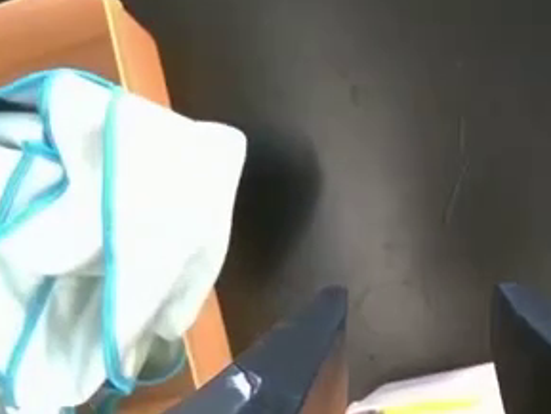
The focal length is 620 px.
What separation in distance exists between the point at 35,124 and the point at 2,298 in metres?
0.10

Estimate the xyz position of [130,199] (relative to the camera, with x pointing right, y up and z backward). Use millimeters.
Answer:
(-65, 4, -303)

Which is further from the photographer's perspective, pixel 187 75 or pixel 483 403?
pixel 187 75

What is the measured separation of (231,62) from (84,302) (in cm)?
17.0

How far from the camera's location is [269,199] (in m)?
0.40

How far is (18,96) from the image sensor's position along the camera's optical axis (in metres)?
0.37

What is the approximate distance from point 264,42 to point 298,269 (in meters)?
0.14

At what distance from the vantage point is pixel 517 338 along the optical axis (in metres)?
0.09

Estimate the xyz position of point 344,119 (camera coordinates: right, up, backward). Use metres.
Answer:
(0.043, 0.054, -0.384)

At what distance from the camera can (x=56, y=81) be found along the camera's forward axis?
0.33 m

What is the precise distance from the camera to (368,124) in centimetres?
37.9

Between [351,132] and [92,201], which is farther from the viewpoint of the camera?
[351,132]

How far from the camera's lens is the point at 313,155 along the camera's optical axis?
390mm

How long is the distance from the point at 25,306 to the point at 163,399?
0.322 ft

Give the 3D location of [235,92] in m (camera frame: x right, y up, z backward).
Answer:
(-0.024, 0.073, -0.406)

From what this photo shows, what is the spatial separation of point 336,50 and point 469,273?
0.524 ft

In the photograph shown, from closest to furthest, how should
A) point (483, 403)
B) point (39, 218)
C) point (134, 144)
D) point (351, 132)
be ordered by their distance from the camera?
point (483, 403) → point (134, 144) → point (39, 218) → point (351, 132)

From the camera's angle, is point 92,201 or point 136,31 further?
point 136,31

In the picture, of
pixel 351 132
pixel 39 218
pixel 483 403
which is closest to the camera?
pixel 483 403

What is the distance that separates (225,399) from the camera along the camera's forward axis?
67mm

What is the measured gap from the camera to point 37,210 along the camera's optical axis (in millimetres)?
341

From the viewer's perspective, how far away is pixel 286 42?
39.6 cm

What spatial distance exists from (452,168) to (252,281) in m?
0.14
